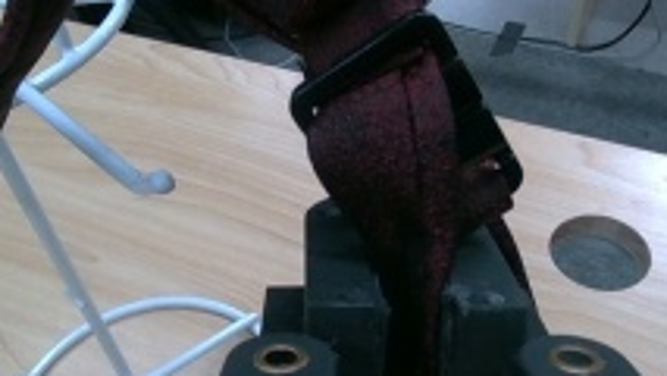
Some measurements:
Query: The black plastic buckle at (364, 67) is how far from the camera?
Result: 8.3cm
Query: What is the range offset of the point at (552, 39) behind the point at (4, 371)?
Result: 125.5cm
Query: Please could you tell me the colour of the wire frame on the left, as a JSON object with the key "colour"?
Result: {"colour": "white"}
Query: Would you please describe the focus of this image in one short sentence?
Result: The image is somewhat soft and blurry, with little fine detail.
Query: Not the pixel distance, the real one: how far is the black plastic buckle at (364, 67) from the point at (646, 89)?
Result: 151.4cm
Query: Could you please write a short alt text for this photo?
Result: A dark strap with a buckle hangs above a wood-grain tabletop beside a white wire frame.
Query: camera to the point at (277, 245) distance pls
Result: 36.6cm
